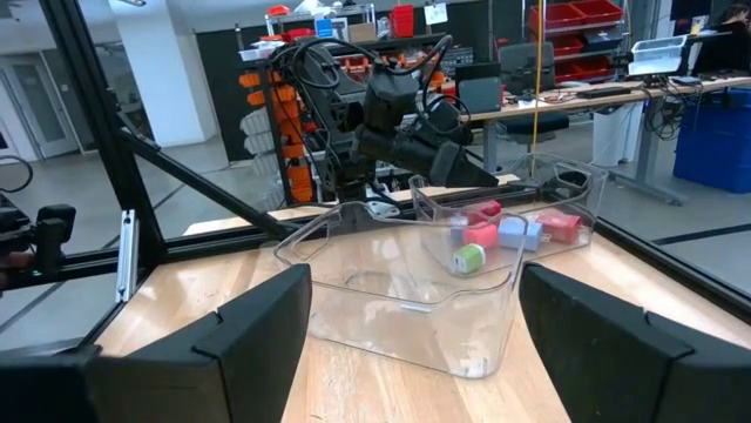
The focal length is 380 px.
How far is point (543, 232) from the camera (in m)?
0.571
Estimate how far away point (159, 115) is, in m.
4.783
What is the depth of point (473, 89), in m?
2.168
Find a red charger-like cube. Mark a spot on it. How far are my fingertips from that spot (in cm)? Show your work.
Where the fingertips would meet: pixel (414, 277), depth ≈ 10.9 cm
Red charger-like cube: pixel (559, 223), depth ≈ 56.1 cm
Forward = object depth − fingertip depth = 56.1 − 10.9 = 45.2 cm
Right of the fingertips ≈ 25.9 cm
Down from the fingertips ≈ -0.2 cm
Total distance = √(forward² + right² + down²) = √(45.2² + 25.9² + (-0.2)²) = 52.1 cm
